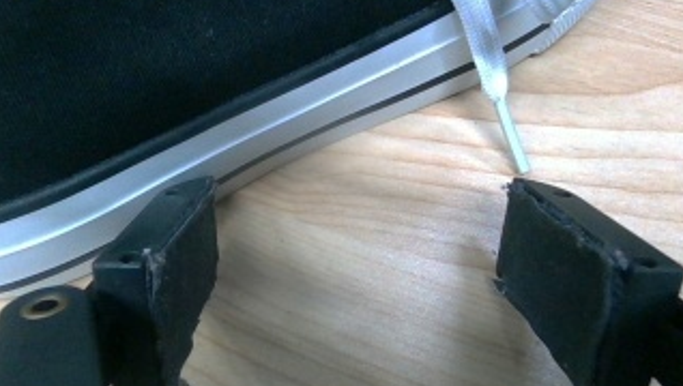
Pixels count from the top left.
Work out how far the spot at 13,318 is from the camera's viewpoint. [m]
Roughly 0.055 metres.
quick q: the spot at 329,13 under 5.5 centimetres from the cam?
No.
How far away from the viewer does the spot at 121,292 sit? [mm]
About 61 millimetres from the camera.
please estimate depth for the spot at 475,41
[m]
Roughly 0.109 metres.
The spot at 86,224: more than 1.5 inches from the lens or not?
Yes.
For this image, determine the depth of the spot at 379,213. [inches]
It's about 4.5 inches away.
